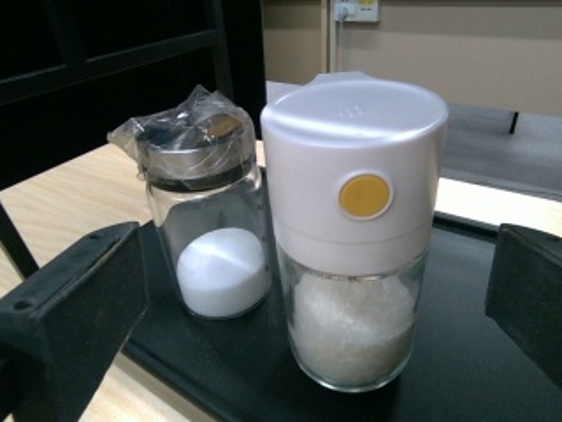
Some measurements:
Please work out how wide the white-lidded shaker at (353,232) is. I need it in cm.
Approximately 5.4 centimeters.
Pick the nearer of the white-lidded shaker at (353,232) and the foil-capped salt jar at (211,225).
The nearer one is the white-lidded shaker.
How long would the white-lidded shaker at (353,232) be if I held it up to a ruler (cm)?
Around 13.4 centimeters, longest side.
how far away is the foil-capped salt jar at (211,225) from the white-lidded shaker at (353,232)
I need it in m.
About 0.085 meters.
